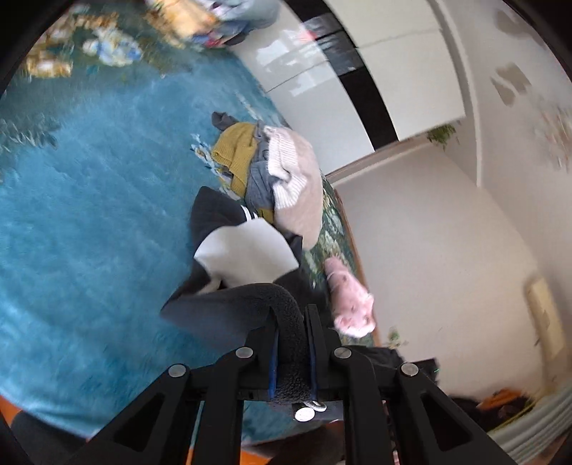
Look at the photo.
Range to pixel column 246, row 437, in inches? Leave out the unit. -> 8.8
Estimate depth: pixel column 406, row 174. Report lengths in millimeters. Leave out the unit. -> 2968
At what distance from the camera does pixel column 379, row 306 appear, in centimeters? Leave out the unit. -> 233.8
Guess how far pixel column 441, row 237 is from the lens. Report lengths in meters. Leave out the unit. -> 2.260
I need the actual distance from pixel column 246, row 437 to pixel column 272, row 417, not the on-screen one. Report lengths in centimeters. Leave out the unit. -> 7.2
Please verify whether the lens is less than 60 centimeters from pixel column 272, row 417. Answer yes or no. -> yes
